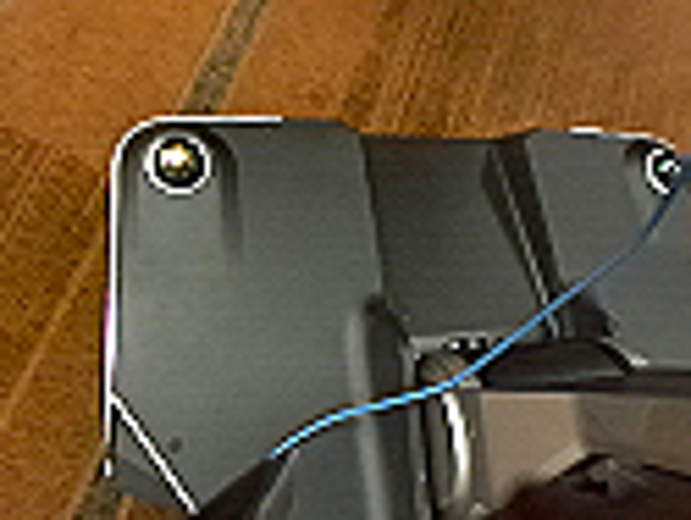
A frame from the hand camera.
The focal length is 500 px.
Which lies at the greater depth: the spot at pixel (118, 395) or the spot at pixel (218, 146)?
The spot at pixel (218, 146).
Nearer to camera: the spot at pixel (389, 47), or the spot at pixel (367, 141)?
The spot at pixel (367, 141).
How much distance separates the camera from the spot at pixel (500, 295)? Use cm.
50.8 cm.
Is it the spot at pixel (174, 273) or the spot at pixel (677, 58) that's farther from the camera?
The spot at pixel (677, 58).
